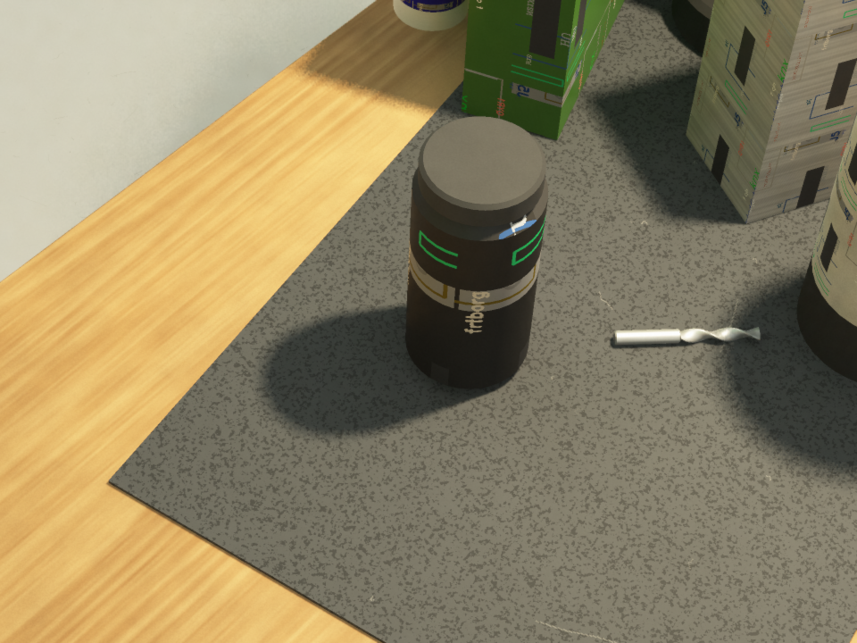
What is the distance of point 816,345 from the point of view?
939 millimetres

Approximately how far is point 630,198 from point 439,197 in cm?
21.8

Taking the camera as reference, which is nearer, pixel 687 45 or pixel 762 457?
pixel 762 457

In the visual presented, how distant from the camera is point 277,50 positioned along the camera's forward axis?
88.72 inches

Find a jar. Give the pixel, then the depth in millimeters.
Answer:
[474,251], 831 millimeters

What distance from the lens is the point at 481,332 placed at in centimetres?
87.9

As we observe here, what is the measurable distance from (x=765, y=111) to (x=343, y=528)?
306mm

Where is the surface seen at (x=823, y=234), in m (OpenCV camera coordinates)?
(0.197, -0.043, 0.905)

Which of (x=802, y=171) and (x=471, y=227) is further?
(x=802, y=171)

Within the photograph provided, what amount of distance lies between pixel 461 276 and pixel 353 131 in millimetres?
214

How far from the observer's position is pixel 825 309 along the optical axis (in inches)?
36.17

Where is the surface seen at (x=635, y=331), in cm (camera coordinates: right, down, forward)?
(10.7, 0.5, 94.0)

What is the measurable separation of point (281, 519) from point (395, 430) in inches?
2.98

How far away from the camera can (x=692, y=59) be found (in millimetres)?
1077

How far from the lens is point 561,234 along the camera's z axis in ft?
3.24

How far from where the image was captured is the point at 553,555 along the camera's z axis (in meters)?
0.86

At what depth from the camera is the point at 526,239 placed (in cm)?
83.7

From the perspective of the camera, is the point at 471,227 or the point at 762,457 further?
the point at 762,457
